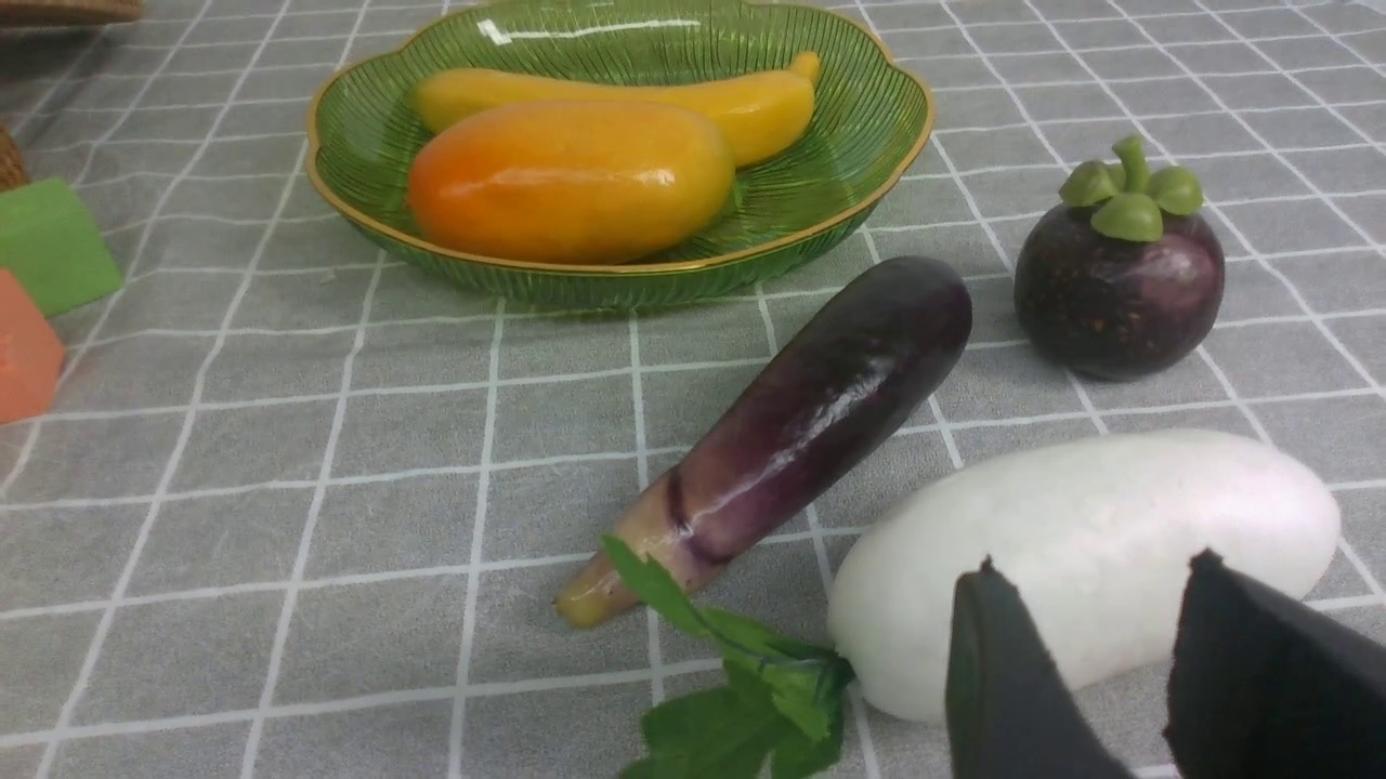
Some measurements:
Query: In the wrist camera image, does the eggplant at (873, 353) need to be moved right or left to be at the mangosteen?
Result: Right.
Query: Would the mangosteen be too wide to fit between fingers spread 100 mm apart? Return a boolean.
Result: False
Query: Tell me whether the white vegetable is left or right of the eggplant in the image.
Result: Right.
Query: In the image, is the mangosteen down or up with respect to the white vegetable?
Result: Up.
